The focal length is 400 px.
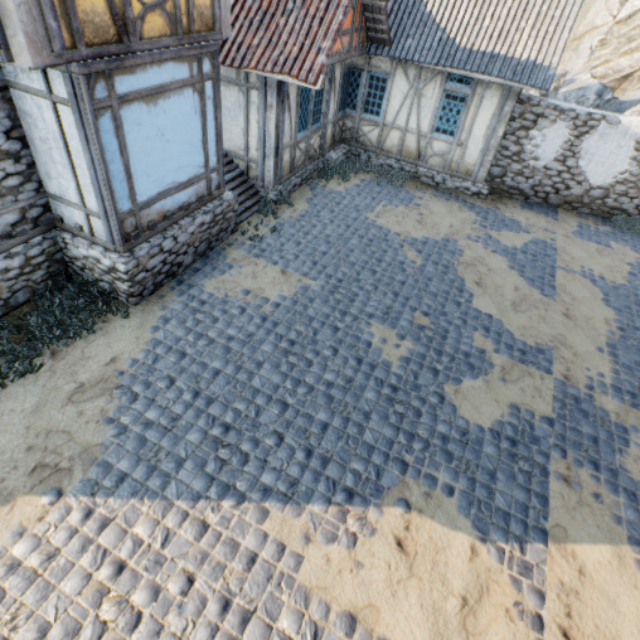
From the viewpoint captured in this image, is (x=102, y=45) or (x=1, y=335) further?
(x=1, y=335)

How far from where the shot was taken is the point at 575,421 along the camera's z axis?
6.90 meters

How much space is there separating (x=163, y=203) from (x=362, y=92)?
835cm

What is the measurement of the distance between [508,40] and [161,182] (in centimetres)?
995

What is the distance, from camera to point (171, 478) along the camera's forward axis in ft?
18.1

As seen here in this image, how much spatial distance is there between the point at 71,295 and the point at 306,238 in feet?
17.0

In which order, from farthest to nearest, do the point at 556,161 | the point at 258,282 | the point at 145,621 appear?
1. the point at 556,161
2. the point at 258,282
3. the point at 145,621

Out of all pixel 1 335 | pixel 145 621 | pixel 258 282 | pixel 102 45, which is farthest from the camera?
pixel 258 282

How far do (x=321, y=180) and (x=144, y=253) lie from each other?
6.87 meters

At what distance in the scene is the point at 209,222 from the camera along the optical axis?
8.69m

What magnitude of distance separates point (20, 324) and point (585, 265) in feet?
41.9

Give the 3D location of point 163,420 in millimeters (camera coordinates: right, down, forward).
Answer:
(-2308, 1454, 6091)

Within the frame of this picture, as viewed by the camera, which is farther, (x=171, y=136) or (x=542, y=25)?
(x=542, y=25)

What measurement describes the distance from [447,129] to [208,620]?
1297 centimetres

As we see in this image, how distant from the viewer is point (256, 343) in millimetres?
7356

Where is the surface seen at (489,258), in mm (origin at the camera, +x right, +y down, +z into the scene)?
(4395, -1611, 10286)

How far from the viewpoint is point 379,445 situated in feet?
20.3

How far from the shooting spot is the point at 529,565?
206 inches

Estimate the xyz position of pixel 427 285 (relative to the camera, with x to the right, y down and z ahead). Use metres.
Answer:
(2.48, -0.82, 9.18)

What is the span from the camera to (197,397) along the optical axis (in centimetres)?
643

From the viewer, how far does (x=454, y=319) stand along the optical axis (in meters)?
8.44

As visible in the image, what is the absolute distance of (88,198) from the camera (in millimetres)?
6653

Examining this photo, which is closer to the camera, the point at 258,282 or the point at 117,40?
the point at 117,40
